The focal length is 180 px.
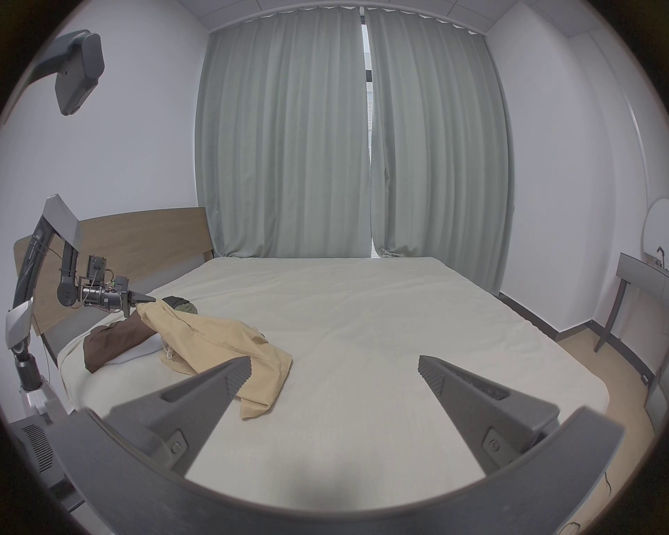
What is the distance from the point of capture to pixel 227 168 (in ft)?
4.188

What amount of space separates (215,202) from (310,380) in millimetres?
1644

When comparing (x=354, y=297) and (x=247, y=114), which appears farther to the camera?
(x=247, y=114)

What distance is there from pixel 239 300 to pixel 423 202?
1415 millimetres

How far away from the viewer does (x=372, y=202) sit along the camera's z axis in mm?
1335

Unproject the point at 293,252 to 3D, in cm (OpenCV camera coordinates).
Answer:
(-34.2, -13.4, 151.5)

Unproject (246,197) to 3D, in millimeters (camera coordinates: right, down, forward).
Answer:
(-726, -582, 1359)

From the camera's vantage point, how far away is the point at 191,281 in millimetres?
952

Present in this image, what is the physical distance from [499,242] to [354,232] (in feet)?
4.448

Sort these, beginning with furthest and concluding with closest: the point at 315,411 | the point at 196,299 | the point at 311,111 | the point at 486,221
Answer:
the point at 486,221 > the point at 311,111 > the point at 196,299 > the point at 315,411

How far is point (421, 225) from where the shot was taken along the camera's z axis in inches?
53.53

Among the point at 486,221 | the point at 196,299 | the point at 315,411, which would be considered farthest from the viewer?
the point at 486,221

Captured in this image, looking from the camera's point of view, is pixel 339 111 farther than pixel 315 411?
Yes

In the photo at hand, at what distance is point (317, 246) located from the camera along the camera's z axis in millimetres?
1488

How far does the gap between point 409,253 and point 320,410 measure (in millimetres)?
1363

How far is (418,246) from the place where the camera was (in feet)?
4.668

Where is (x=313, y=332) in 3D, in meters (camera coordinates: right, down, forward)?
(-0.065, 0.207, 0.557)

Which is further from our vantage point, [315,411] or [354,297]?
[354,297]

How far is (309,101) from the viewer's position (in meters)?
1.077

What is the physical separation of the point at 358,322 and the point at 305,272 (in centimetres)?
61.2

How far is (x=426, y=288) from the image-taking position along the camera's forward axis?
2.797 feet

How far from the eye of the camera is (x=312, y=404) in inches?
12.63

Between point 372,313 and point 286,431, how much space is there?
0.480 m
